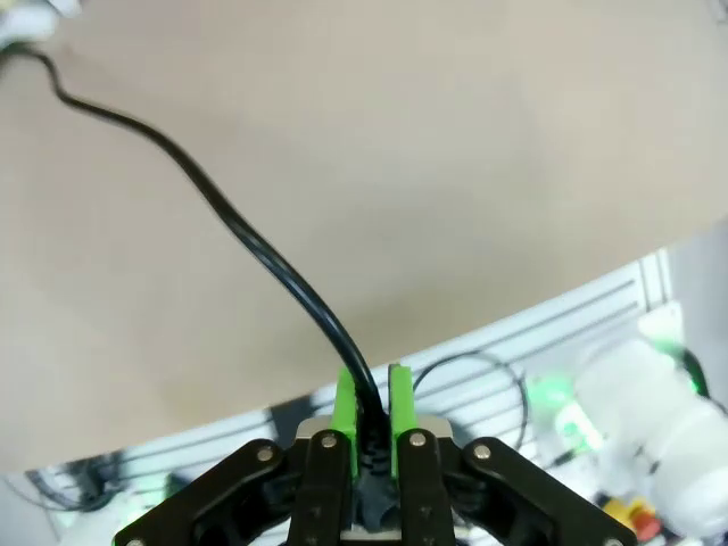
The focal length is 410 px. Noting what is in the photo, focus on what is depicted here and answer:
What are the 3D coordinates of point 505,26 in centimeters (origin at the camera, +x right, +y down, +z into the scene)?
(10.3, -18.7, 24.9)

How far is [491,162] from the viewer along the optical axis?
271 mm

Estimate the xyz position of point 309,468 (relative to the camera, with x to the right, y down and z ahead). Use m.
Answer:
(-0.013, 0.044, 0.091)

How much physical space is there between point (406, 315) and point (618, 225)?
0.592 feet

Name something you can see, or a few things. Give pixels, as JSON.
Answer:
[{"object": "cable", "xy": [228, 217]}]

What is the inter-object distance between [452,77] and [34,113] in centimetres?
35.7

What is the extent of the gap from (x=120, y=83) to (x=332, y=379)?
0.289 metres

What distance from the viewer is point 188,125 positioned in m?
0.267

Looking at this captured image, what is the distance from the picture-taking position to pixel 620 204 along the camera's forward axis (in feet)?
0.895

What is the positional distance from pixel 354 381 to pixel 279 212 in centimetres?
17.9

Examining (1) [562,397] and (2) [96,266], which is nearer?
(2) [96,266]

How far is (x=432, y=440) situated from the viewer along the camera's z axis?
3.90 inches

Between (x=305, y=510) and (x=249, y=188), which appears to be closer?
(x=305, y=510)

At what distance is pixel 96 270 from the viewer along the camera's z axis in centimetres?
29.0

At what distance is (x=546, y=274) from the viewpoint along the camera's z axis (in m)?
0.285

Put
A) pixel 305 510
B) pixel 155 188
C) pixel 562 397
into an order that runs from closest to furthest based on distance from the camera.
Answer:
pixel 305 510
pixel 155 188
pixel 562 397

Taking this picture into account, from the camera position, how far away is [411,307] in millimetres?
291

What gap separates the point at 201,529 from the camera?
0.075 m
